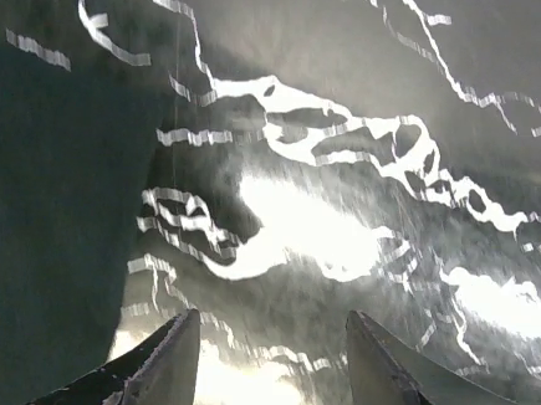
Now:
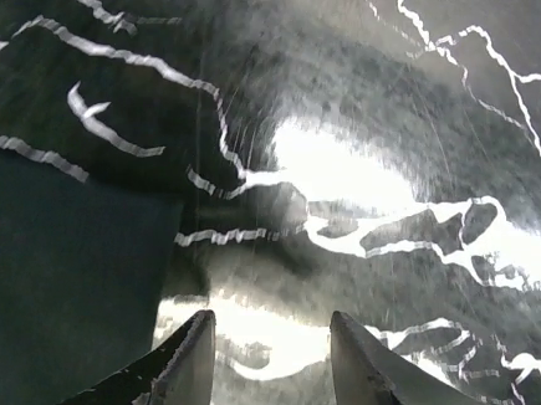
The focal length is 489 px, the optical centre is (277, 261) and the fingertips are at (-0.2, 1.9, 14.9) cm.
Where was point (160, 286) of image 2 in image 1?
[143, 178]
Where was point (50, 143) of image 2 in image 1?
[59, 46]
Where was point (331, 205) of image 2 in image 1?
[285, 116]
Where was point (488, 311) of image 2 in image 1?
[423, 223]
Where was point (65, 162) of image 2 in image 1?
[70, 62]
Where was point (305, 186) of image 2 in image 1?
[264, 99]
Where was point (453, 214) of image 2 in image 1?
[385, 132]
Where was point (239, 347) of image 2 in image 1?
[212, 244]
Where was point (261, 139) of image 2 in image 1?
[229, 57]
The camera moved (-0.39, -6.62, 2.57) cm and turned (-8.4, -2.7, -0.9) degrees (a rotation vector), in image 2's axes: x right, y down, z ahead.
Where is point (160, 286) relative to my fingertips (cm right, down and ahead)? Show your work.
Match in image 1: (143, 178)
Lens distortion: small
With the camera's turn undone = (143, 178) rotated by (8.4, 2.7, 0.9) degrees = (165, 101)
Shift in y = 101 - 286 = -185 px
Pixels from centre = 101 - 261 = -160 px
Depth = (focal length · move down - pixels from centre · move ahead) / shift = (489 · (-6.62) - (-160) · 2.57) / (-185) = (-3237.18 - (-411.2)) / (-185) = -2825.98 / (-185) = 15.3 cm
Right of the camera = (x - centre x) · depth / focal length = (160 - 277) · 15.3 / 489 = -3.7 cm
Down from the camera = (y - centre y) · depth / focal length = (286 - 261) · 15.3 / 489 = 0.8 cm
From the fingertips = (right, down, depth) - fingertips = (-3.7, 0.8, 15.3) - (-0.2, 1.9, 14.9) = (-3.5, -1.1, 0.4) cm
Between the fingers? maybe
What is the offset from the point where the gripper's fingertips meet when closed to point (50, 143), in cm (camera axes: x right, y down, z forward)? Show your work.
Match in image 1: (59, 46)
Lens distortion: small
With the camera's turn undone = (59, 46) rotated by (8.4, 2.7, 0.9) degrees = (74, -44)
Shift in y = -44 - 143 = -187 px
Pixels from centre = -44 - 261 = -305 px
Depth = (focal length · move down - pixels from centre · move ahead) / shift = (489 · (-6.62) - (-305) · 2.57) / (-187) = (-3237.18 - (-783.85)) / (-187) = -2453.33 / (-187) = 13.1 cm
Right of the camera = (x - centre x) · depth / focal length = (50 - 277) · 13.1 / 489 = -6.1 cm
Down from the camera = (y - centre y) · depth / focal length = (143 - 261) · 13.1 / 489 = -3.2 cm
From the fingertips = (right, down, depth) - fingertips = (-6.1, -3.2, 13.1) - (-0.2, 1.9, 14.9) = (-5.9, -5.1, -1.8) cm
Between the fingers? no
